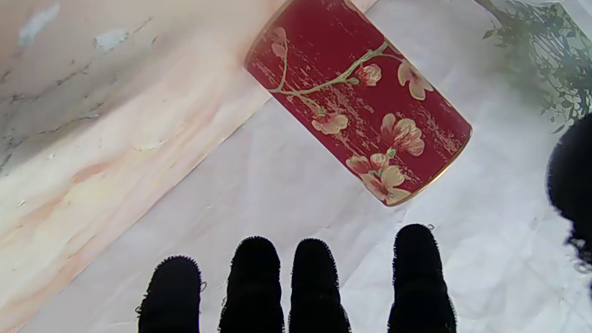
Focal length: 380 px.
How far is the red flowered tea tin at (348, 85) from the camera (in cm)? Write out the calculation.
True span ~ 17.2 cm
Edges: (276, 13), (439, 175)
Apparent span = sqrt((439 - 276)**2 + (175 - 13)**2) = 230 px
Depth = focal length * true span / apparent span = 380 * 17.2 / 230 = 28.4 cm
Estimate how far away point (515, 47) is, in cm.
74.9
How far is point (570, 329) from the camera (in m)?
0.580
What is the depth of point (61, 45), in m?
0.128
